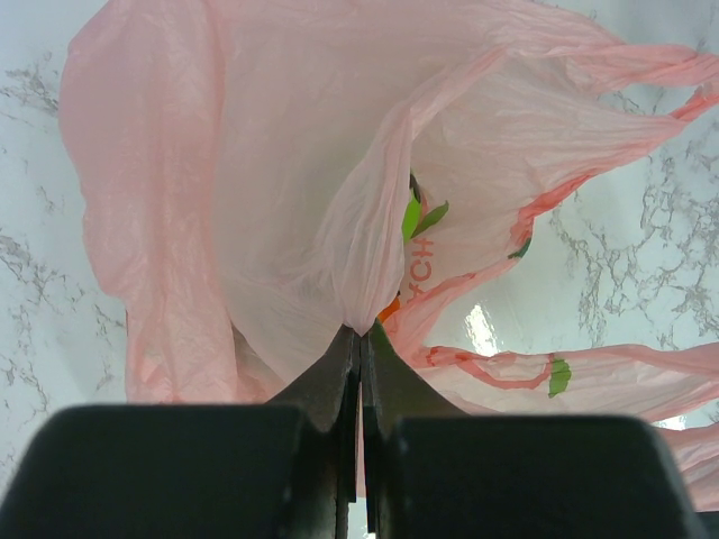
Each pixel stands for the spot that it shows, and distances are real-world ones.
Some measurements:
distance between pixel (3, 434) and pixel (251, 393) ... 19.8 centimeters
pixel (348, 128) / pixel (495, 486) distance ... 26.6 centimeters
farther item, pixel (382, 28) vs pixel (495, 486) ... pixel (382, 28)
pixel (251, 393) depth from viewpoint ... 30.2 centimeters
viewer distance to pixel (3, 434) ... 32.7 centimeters
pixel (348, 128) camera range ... 27.4 centimeters
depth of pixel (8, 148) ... 30.5 centimeters
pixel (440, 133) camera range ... 29.9 centimeters
